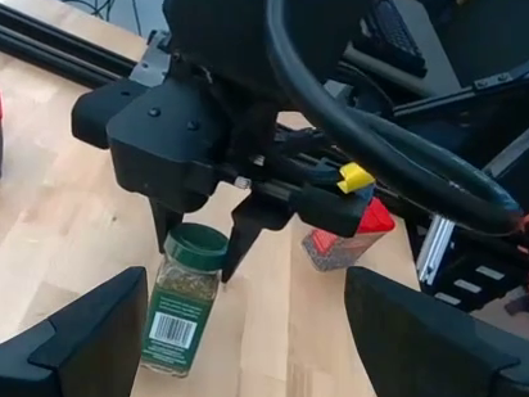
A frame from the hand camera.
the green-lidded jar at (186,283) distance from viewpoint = 27.5 cm
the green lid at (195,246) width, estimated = 3.9 cm
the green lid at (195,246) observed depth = 27.0 cm
